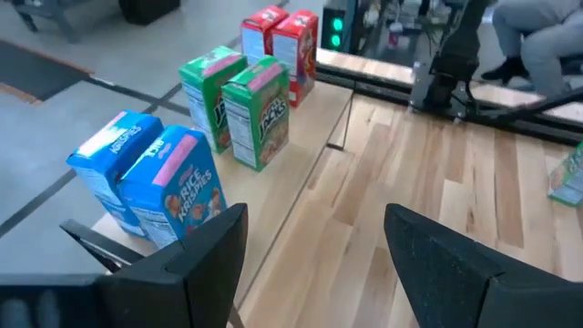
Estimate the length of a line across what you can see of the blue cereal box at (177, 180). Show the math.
True span ≈ 8.0 cm
Edges: (133, 211), (211, 157)
Apparent span = √((211 - 133)² + (211 - 157)²) = 95 px
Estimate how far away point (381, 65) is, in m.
0.857
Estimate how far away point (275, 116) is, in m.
0.365
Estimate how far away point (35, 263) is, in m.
1.333
